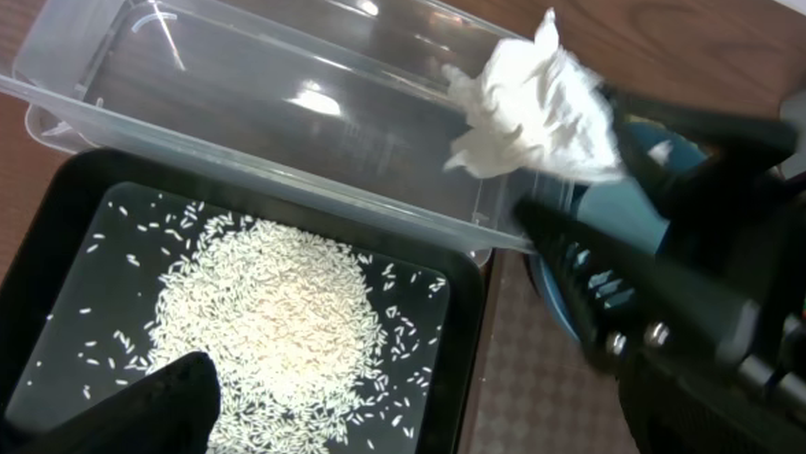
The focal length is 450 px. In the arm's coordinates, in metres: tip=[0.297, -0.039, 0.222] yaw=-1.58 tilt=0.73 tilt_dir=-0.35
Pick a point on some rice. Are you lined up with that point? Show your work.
Rice: at (265, 305)
Where the gripper would land if it went straight down: (318, 335)
Offset right in the picture ≈ -0.036 m
Offset up in the picture ≈ 0.020 m
Picture right, in the arm's axes = (cos(yaw), sin(yaw)) = (cos(-1.58), sin(-1.58)) = (-0.009, -1.000)
Picture up, in the arm's axes = (-sin(yaw), cos(yaw)) = (1.000, -0.009)
Move = offset right · picture right + offset up · picture up = -0.036 · (-0.009, -1.000) + 0.020 · (1.000, -0.009) = (0.020, 0.036) m
Target = tip + move = (0.297, -0.039) + (0.020, 0.036) = (0.317, -0.003) m
Length of the move = √(0.020² + 0.036²) = 0.041 m
Lined up (within 0.02 m)? 0.041 ≥ 0.02, so no
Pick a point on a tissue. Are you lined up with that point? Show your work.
Tissue: at (536, 107)
Where the gripper would land if it went straight down: (318, 335)
Offset right in the picture ≈ 0.077 m
Offset up in the picture ≈ 0.105 m
Picture right, in the arm's axes = (cos(yaw), sin(yaw)) = (cos(-1.58), sin(-1.58)) = (-0.009, -1.000)
Picture up, in the arm's axes = (-sin(yaw), cos(yaw)) = (1.000, -0.009)
Move = offset right · picture right + offset up · picture up = 0.077 · (-0.009, -1.000) + 0.105 · (1.000, -0.009) = (0.104, -0.078) m
Target = tip + move = (0.297, -0.039) + (0.104, -0.078) = (0.401, -0.117) m
Length of the move = √(0.104² + (-0.078)²) = 0.130 m
Lined up (within 0.02 m)? 0.130 ≥ 0.02, so no
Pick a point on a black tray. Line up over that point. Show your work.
Black tray: at (58, 275)
Where the gripper would land if it went straight down: (318, 335)
Offset right in the picture ≈ -0.159 m
Offset up in the picture ≈ 0.036 m
Picture right, in the arm's axes = (cos(yaw), sin(yaw)) = (cos(-1.58), sin(-1.58)) = (-0.009, -1.000)
Picture up, in the arm's axes = (-sin(yaw), cos(yaw)) = (1.000, -0.009)
Move = offset right · picture right + offset up · picture up = -0.159 · (-0.009, -1.000) + 0.036 · (1.000, -0.009) = (0.037, 0.159) m
Target = tip + move = (0.297, -0.039) + (0.037, 0.159) = (0.334, 0.120) m
Length of the move = √(0.037² + 0.159²) = 0.163 m
Lined up before moving (within 0.02 m)? 0.163 ≥ 0.02, so no
